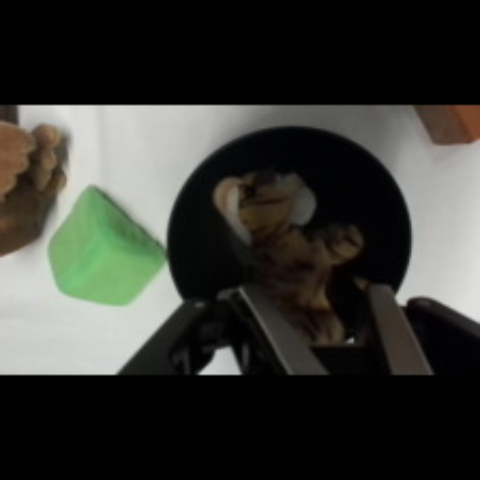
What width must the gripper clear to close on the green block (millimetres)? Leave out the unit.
97
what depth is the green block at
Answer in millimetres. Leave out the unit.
214
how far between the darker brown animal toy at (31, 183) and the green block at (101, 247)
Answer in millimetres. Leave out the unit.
87
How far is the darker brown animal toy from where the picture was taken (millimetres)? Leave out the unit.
224
